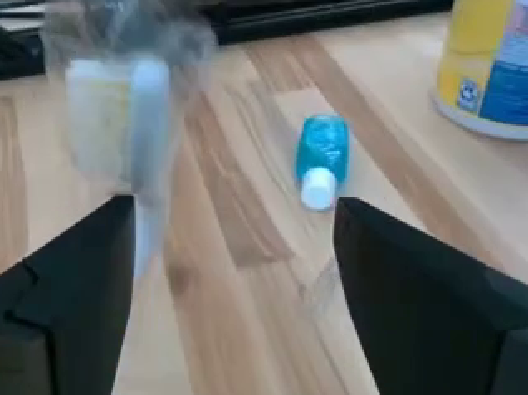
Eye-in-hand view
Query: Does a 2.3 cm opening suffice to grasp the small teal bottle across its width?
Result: no
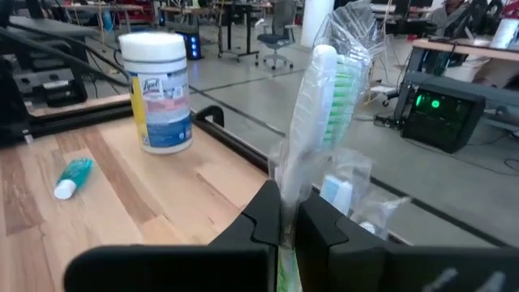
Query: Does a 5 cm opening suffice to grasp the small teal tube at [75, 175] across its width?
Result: yes
